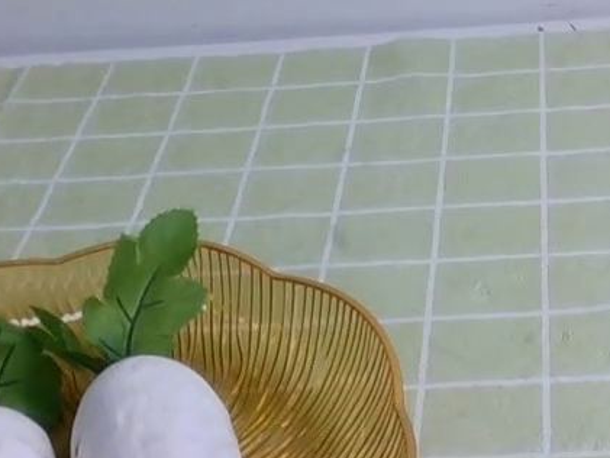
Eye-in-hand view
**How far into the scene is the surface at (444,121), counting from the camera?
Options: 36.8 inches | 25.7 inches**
25.7 inches

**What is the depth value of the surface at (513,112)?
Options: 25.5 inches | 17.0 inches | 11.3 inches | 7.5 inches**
25.5 inches

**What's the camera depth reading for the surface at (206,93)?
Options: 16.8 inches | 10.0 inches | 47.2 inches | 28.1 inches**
28.1 inches

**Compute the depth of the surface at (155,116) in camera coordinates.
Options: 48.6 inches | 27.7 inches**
27.7 inches

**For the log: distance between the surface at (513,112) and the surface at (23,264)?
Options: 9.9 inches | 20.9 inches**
9.9 inches

